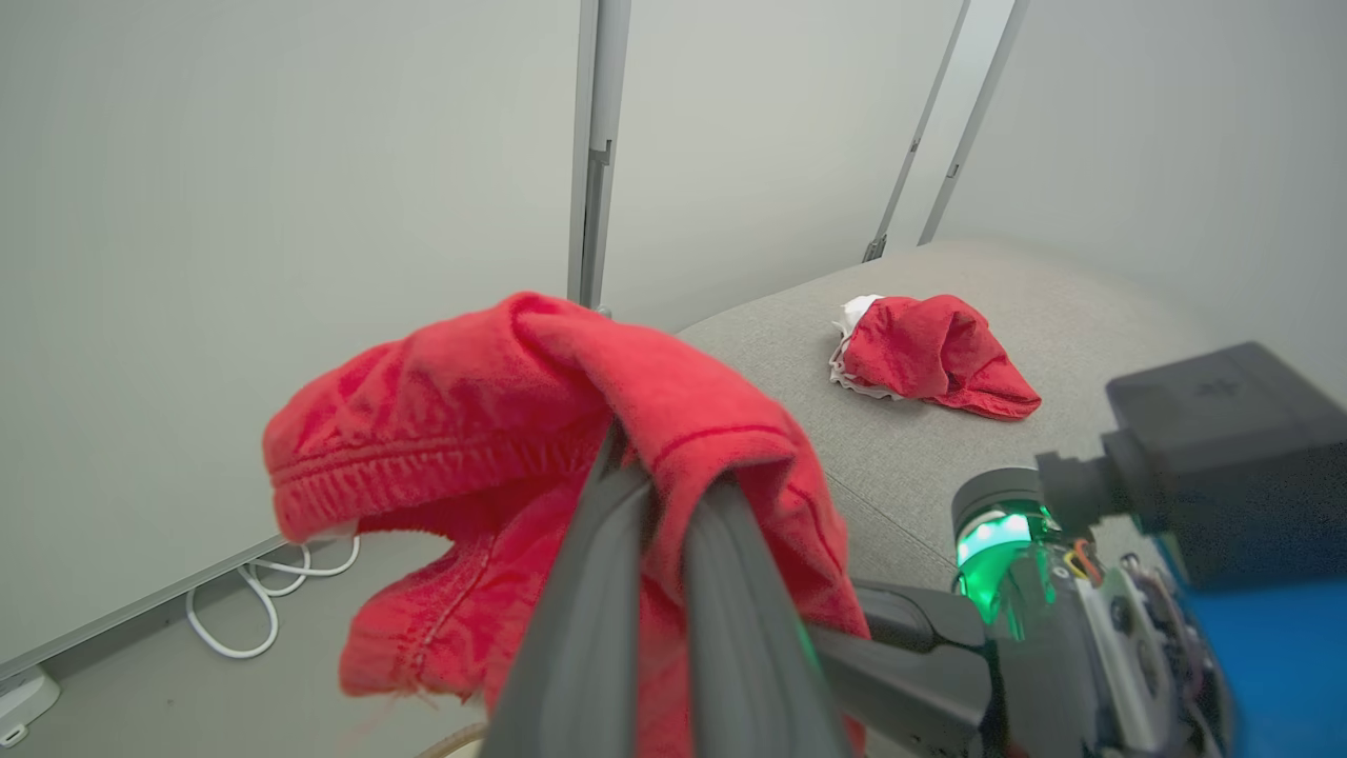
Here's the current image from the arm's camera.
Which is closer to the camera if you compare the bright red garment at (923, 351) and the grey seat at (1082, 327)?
the bright red garment
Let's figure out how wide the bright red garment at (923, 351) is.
about 9.5 cm
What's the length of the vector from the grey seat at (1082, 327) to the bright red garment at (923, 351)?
about 45.7 cm
